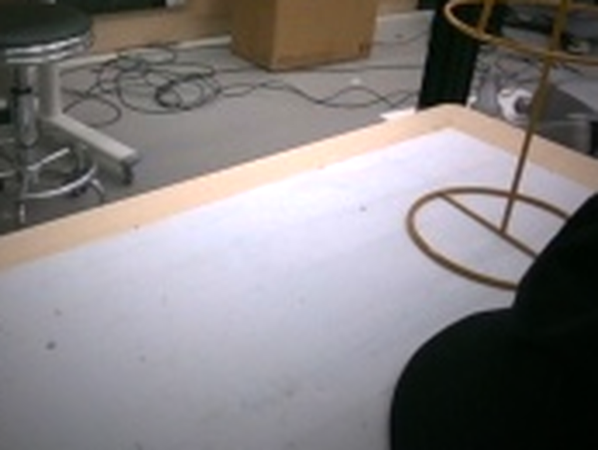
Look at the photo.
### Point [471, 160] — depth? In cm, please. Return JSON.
{"value_cm": 76.1}

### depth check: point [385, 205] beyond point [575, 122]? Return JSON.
{"value": false}

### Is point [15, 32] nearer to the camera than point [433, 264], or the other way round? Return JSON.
{"value": "point [433, 264]"}

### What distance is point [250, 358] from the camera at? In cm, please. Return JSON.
{"value_cm": 46.9}

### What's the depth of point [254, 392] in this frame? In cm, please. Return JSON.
{"value_cm": 44.3}

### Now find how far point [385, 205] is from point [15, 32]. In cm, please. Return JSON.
{"value_cm": 112.7}

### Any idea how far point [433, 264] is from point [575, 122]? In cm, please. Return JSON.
{"value_cm": 167.4}

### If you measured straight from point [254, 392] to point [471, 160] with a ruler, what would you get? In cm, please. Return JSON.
{"value_cm": 41.0}

